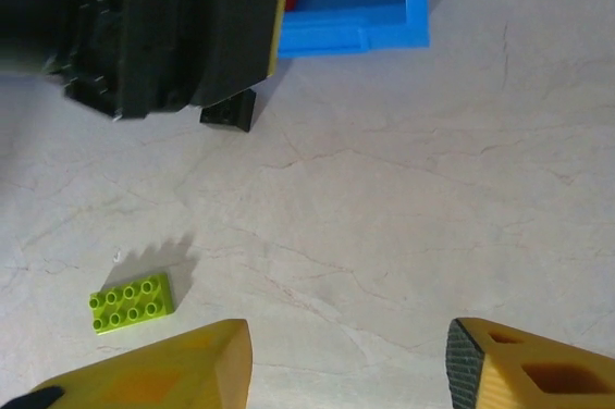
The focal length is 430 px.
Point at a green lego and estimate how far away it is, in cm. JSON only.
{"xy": [132, 301], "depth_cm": 32.0}
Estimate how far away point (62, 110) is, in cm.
36.8
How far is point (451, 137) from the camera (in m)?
0.29
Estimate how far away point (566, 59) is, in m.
0.28
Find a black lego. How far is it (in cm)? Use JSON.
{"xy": [231, 112], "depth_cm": 30.5}
